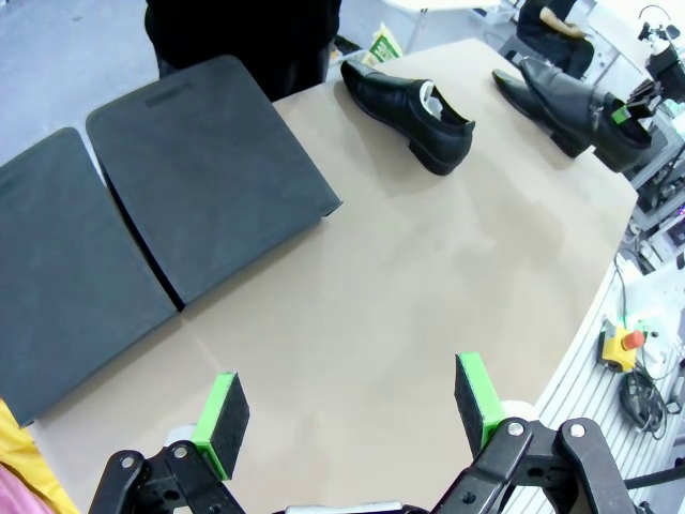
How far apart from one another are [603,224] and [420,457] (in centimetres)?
60.5

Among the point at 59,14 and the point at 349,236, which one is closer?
the point at 349,236

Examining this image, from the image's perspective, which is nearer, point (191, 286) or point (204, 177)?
point (191, 286)

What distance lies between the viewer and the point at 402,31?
2419 millimetres

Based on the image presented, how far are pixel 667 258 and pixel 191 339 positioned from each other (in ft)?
10.009

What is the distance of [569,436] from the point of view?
0.279 ft

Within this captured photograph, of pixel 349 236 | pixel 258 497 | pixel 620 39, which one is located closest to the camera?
pixel 258 497

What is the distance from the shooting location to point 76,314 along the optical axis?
1.006 ft

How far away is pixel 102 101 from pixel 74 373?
6.193 ft

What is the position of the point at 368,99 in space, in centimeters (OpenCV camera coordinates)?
(4.0, -26.5, 58.5)

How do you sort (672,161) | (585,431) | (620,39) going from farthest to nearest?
(672,161), (620,39), (585,431)

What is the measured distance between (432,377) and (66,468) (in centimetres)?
44.1

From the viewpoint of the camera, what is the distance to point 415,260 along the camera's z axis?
0.516 metres

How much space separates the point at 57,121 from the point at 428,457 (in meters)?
2.110

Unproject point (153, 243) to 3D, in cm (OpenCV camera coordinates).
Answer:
(-18.9, -2.0, 35.4)

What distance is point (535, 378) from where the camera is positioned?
0.482m

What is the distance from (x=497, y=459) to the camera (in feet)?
0.274

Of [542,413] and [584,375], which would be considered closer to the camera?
[542,413]

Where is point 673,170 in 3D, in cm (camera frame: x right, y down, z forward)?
(223.7, -63.1, 188.3)

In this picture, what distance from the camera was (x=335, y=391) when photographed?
16.36 inches

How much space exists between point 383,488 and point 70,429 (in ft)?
1.157

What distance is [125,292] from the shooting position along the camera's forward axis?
13.07 inches

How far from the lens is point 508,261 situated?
558 mm
